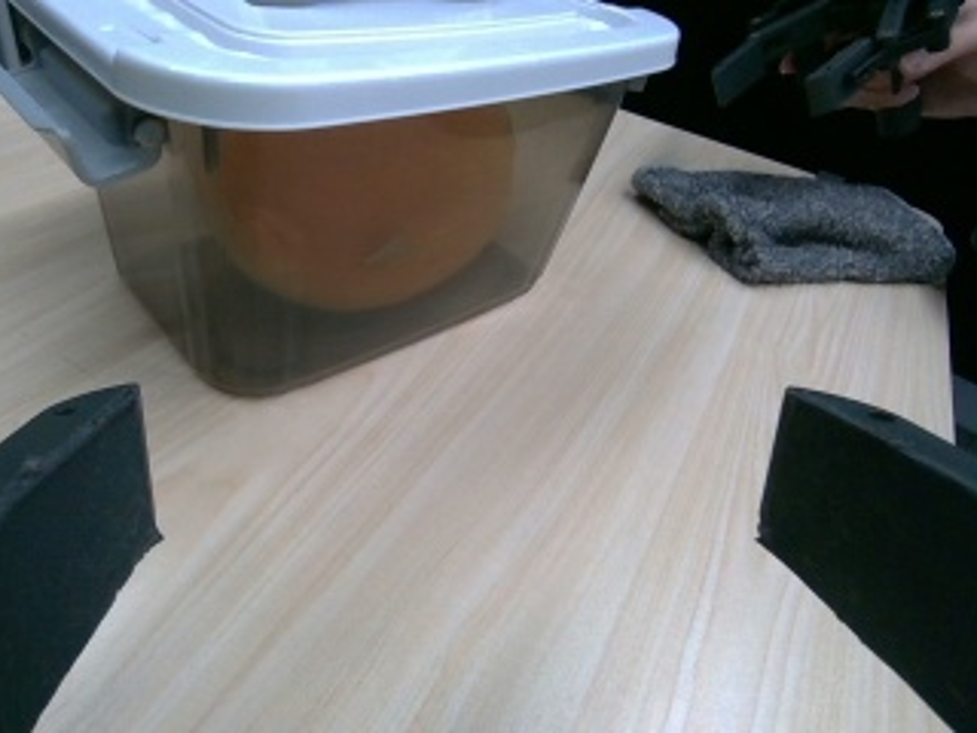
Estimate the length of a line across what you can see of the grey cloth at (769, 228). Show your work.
Actual size ≈ 18.6 cm
Edge pixels: (671, 224), (945, 236)
Apparent size = √((945 - 671)² + (236 - 224)²) = 274 px
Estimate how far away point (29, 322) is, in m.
0.284
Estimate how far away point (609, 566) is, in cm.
22.8
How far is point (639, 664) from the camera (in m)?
0.203
